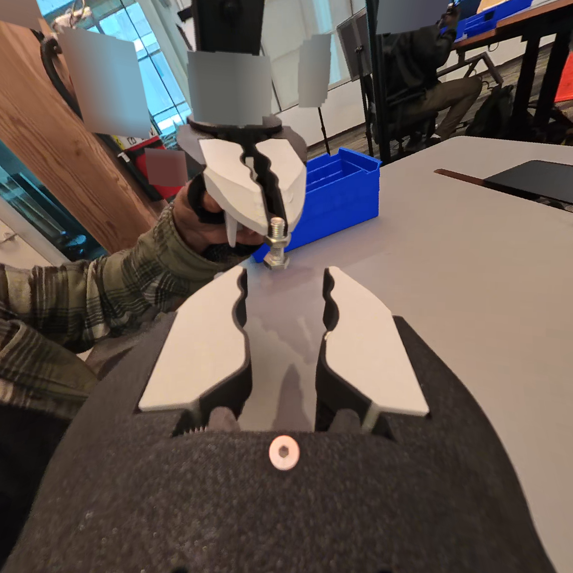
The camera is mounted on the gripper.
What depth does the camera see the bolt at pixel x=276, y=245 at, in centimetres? Approximately 12.8 cm.
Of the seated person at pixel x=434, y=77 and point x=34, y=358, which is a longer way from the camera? The seated person at pixel x=434, y=77, by depth.
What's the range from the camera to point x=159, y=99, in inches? Roughly 151.7 in from the viewpoint.
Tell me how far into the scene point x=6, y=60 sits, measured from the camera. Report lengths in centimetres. The camera is 45.8 cm from point x=6, y=60.
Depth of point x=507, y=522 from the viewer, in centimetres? 4.4 cm from the camera.
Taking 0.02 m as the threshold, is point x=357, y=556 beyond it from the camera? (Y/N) Y
